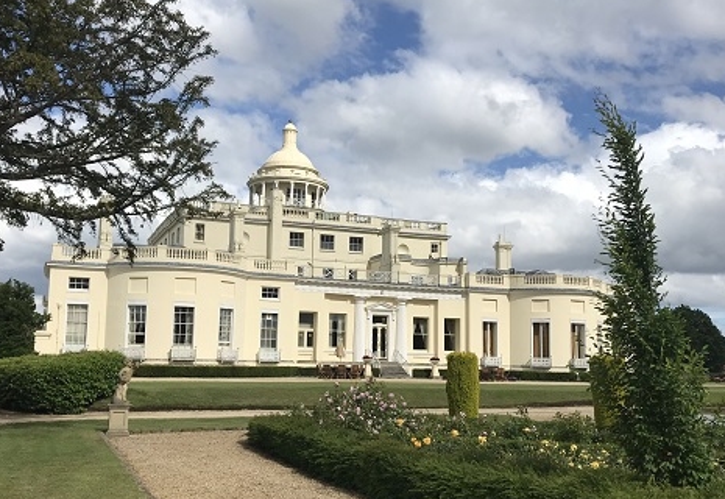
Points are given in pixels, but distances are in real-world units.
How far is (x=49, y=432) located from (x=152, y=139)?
688 cm

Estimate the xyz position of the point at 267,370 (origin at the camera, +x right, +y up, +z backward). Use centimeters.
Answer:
(-472, -600, -3828)

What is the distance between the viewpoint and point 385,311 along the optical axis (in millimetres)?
45381

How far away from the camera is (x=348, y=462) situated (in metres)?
10.4

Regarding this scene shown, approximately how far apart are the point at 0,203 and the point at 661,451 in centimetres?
1285

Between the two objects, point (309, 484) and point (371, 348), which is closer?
point (309, 484)

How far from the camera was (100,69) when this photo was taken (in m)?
14.4

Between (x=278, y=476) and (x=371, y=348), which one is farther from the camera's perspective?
(x=371, y=348)

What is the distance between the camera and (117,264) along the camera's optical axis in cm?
3870

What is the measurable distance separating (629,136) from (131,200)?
11772 mm

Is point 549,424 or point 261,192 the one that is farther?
point 261,192

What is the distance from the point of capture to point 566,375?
43342mm

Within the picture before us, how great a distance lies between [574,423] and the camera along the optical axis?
1364cm

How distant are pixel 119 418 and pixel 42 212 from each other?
4.63 m

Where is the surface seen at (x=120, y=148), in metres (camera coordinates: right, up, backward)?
(-4.75, 1.98, -15.16)

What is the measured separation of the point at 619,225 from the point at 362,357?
1471 inches

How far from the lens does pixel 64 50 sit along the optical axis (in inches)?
520

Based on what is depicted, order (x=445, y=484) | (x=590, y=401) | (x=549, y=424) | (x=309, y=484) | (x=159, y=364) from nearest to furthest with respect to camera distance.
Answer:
1. (x=445, y=484)
2. (x=309, y=484)
3. (x=549, y=424)
4. (x=590, y=401)
5. (x=159, y=364)

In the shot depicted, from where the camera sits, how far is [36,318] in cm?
3347

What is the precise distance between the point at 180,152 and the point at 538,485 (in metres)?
10.8

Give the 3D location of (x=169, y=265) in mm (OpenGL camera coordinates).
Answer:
(-9586, -814, -38232)

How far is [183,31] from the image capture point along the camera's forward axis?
1525 centimetres

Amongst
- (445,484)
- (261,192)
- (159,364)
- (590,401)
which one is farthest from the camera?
(261,192)
